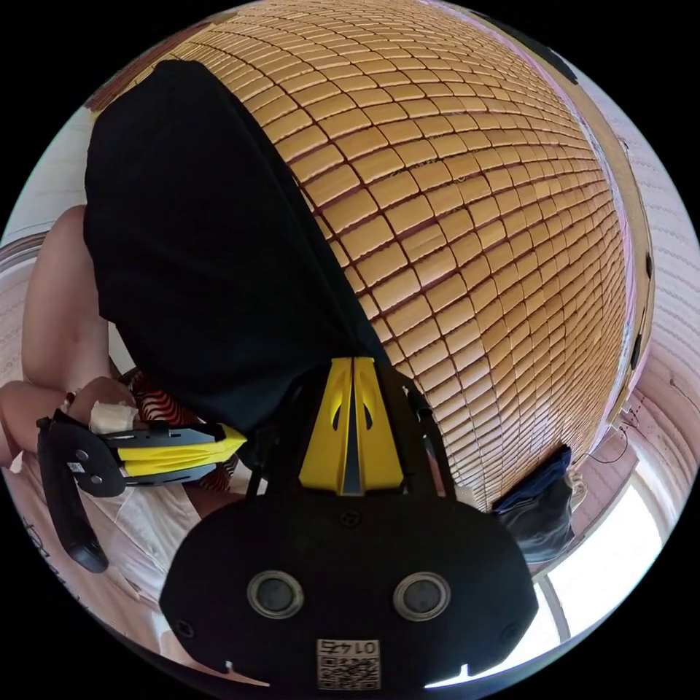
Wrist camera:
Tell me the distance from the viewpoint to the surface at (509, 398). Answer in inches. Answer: 10.4 inches
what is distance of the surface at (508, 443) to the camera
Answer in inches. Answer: 12.5 inches
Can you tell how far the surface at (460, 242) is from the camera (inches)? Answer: 6.6 inches
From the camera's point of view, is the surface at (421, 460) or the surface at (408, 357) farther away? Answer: the surface at (408, 357)
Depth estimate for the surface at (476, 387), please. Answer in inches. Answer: 9.4 inches
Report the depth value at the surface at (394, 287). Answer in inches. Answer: 7.0 inches
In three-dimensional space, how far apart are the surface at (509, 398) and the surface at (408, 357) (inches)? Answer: 8.1 inches
